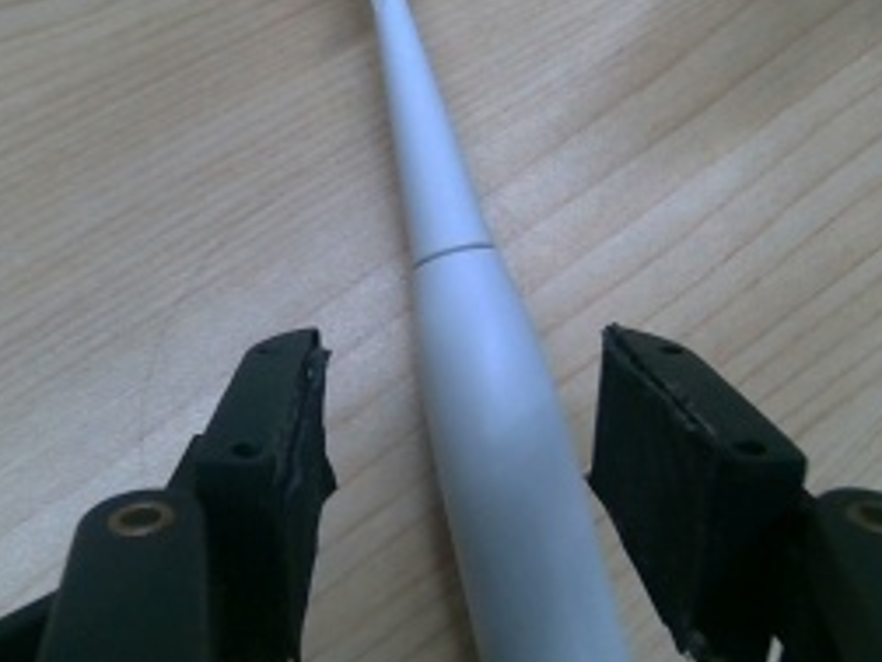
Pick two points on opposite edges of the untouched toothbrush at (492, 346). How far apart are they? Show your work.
True size ≈ 2.2 cm
Edge pixels: (416, 364), (535, 336)
Apparent size = √((535 − 416)² + (364 − 336)²) = 122 px
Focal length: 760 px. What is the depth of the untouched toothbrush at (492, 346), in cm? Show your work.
Distance = focal length × true size / apparent size = 760 × 2.2 / 122 = 13.7 cm
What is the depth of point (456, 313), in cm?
13.6
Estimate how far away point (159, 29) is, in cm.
16.0
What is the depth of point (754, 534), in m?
0.073
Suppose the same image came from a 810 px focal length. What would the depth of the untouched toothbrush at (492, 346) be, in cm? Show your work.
Distance = focal length × true size / apparent size = 810 × 2.2 / 122 = 14.6 cm
